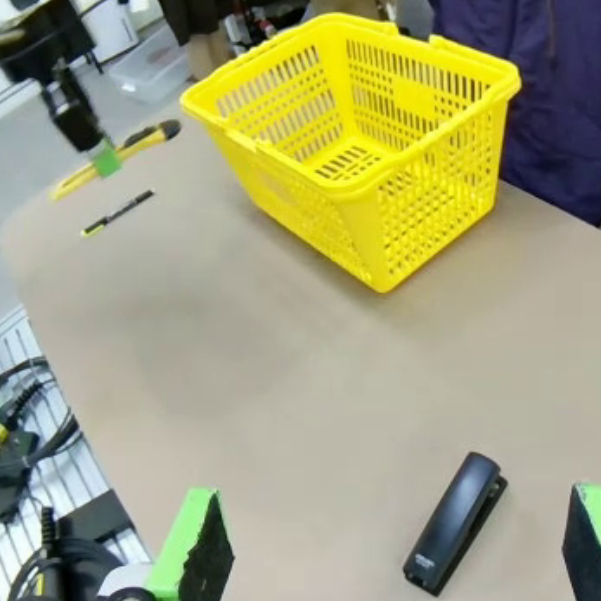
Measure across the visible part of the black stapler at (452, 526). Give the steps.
True size ≈ 11.7 cm
Edge pixels: (417, 586), (492, 461)
Apparent size = sqrt((492 - 417)^2 + (586 - 461)^2) = 146 px
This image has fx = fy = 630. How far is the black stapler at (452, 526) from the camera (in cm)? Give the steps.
Depth = focal length * true size / apparent size = 630 * 11.7 / 146 = 50.5 cm
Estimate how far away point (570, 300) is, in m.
0.650
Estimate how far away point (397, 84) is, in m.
0.773
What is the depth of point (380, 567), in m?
0.503
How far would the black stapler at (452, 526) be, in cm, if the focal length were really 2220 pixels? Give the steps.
Depth = focal length * true size / apparent size = 2220 * 11.7 / 146 = 177.9 cm
